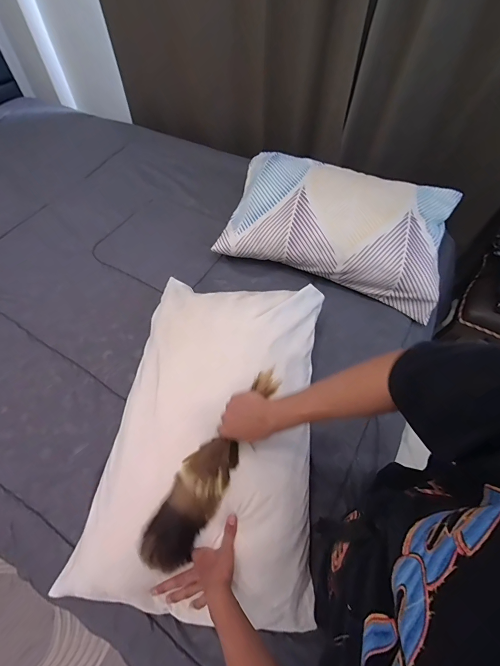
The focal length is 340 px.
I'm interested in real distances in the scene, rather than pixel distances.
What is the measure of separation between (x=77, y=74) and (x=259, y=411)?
5.594 feet

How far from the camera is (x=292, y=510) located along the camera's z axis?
609 mm

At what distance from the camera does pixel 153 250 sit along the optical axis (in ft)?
3.45

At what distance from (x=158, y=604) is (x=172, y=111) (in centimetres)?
164.2

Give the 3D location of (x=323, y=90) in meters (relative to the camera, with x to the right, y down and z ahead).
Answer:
(0.241, -0.790, 1.090)

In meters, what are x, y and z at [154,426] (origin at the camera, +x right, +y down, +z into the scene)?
(-0.176, 0.172, 0.640)

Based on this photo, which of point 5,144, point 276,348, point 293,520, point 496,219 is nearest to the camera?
point 293,520

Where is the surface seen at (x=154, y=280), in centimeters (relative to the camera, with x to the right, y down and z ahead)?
(-27.7, -15.4, 99.2)

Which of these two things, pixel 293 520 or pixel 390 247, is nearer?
pixel 293 520

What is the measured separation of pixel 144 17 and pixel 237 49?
345 millimetres

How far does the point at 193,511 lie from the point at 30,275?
2.699 ft

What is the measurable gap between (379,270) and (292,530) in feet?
2.05

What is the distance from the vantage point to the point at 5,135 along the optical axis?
4.285ft

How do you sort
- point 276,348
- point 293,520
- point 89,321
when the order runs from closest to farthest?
point 293,520
point 276,348
point 89,321

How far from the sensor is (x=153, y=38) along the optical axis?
121.0 centimetres

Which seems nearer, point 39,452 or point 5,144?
point 39,452

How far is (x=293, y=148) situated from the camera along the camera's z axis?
1.31 meters

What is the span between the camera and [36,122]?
1.36 meters

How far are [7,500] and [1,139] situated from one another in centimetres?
133.3

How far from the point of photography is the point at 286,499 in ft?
1.99

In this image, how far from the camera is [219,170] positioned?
119.9 centimetres

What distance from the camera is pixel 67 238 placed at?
3.424ft

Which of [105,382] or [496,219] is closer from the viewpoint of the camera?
[105,382]
